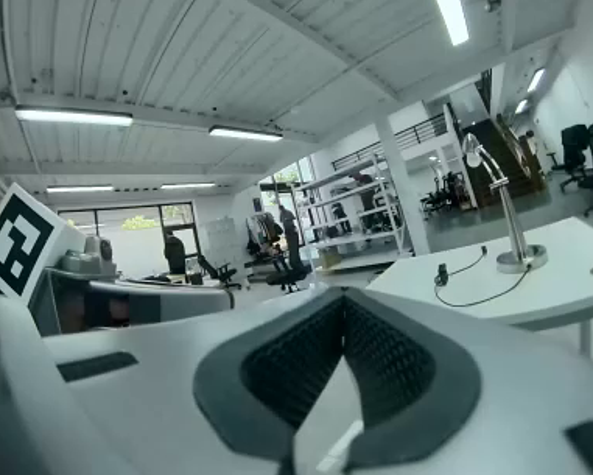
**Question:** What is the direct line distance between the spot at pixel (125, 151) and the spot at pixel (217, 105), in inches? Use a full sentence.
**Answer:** The spot at pixel (217, 105) lies at a distance from the spot at pixel (125, 151) of about 75.8 in.

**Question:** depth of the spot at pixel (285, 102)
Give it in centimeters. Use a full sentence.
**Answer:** The spot at pixel (285, 102) lies at roughly 299.9 cm from the camera.

